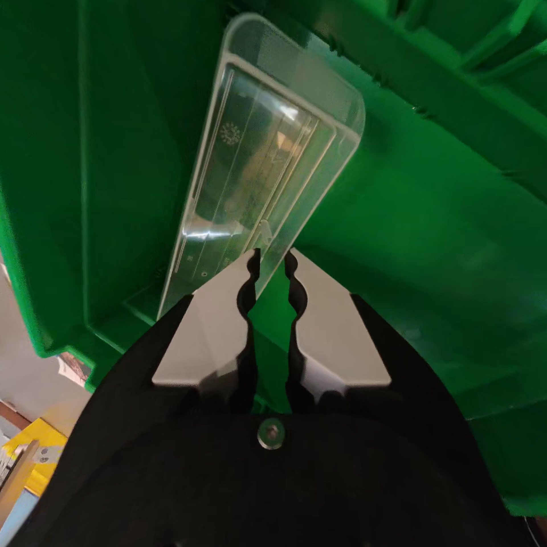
The spot at x=207, y=30 appears at a camera distance of 3.5 inches.
The spot at x=297, y=297 appears at a camera distance of 4.0 inches.
The spot at x=341, y=231 appears at a camera distance of 5.6 inches.
The spot at x=11, y=522 appears at a camera distance of 102.2 inches.
The spot at x=261, y=391 appears at a camera distance of 6.9 inches.
The spot at x=179, y=340 appears at a camera distance of 2.9 inches.
